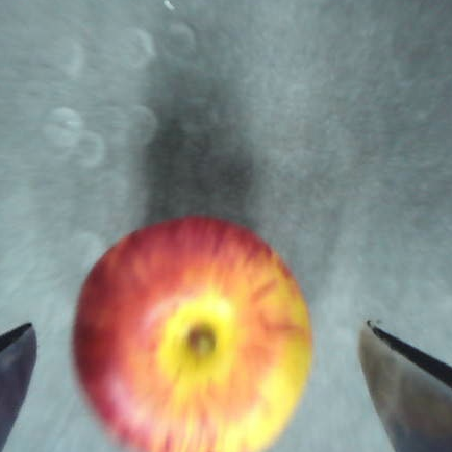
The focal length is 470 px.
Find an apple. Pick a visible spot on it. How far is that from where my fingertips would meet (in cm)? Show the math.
Where the fingertips would meet: at (203, 335), depth ≈ 13.4 cm
Apple: at (192, 329), depth ≈ 13.1 cm
Forward = object depth - fingertip depth = 13.1 - 13.4 = -0.3 cm
Right of the fingertips ≈ -0.3 cm
Down from the fingertips ≈ -0.2 cm
Distance = √(forward² + right² + down²) = √((-0.3)² + (-0.3)² + (-0.2)²) = 0.5 cm
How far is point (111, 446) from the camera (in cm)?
20.4
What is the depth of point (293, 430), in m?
0.20
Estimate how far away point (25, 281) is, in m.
0.20
